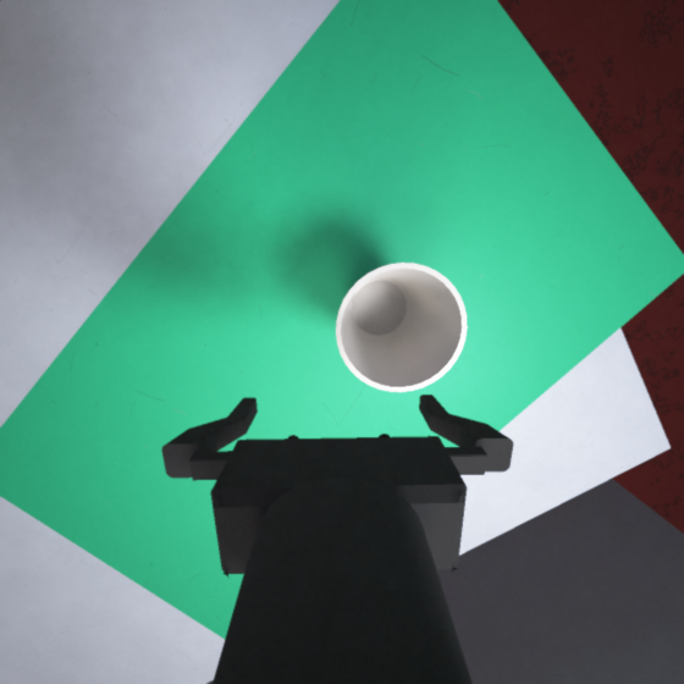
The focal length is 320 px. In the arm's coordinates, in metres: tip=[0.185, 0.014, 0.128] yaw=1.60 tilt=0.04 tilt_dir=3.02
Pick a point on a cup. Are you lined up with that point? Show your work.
Cup: pixel (401, 327)
Where the gripper would land: (336, 343)
Gap right in the image ≈ 0.060 m
Gap up in the image ≈ 0.016 m
Image right, in the arm's axes = (cos(yaw), sin(yaw)) = (cos(1.60), sin(1.60)) = (-0.029, 1.000)
Image up, in the arm's axes = (-sin(yaw), cos(yaw)) = (-1.000, -0.029)
Move = gap right × image right + gap up × image up = 0.060 × (-0.029, 1.000) + 0.016 × (-1.000, -0.029) = (-0.018, 0.060) m
Goal = tip + move = (0.185, 0.014) + (-0.018, 0.060) = (0.167, 0.074) m
Length of the move = √((-0.018)² + 0.060²) = 0.063 m
Lined up (within 0.02 m)? 0.063 ≥ 0.02, so no
